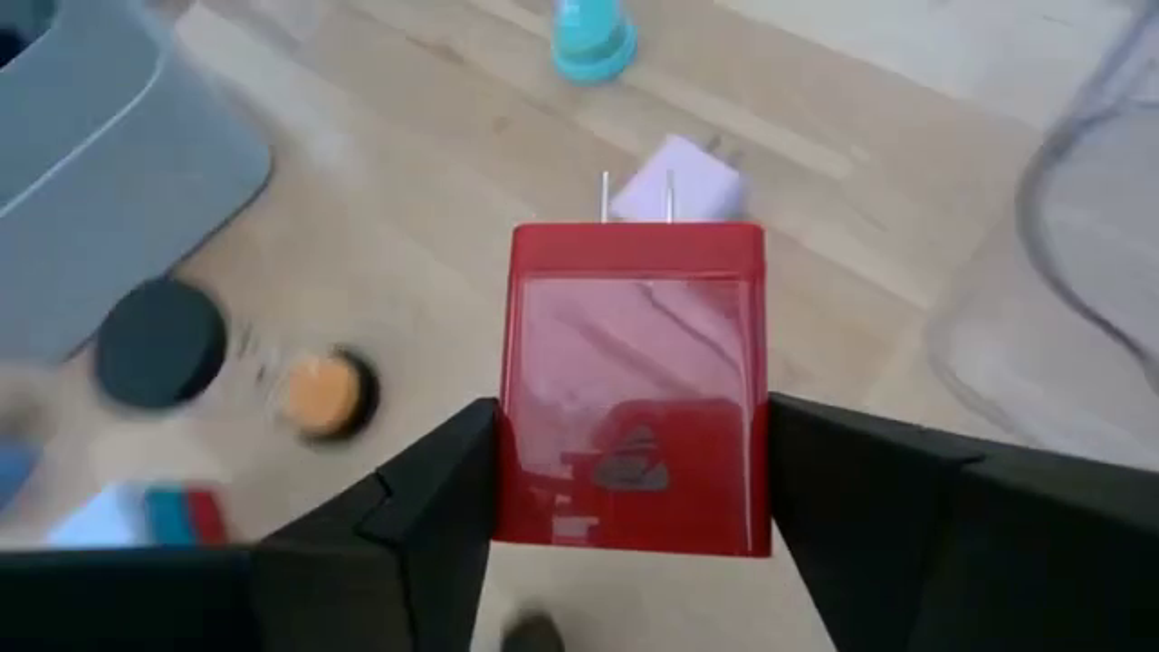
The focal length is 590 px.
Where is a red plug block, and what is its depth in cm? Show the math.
Pixel: (634, 395)
Opposite edges: (632, 225), (632, 547)
Span in the image = 547 - 225 = 322 px
True span ≈ 5.0 cm
Distance from the camera = focal length × true span / span in the image = 590 × 5.0 / 322 = 9.2 cm
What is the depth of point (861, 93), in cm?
26.0
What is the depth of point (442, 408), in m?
0.26
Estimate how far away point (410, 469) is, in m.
0.07
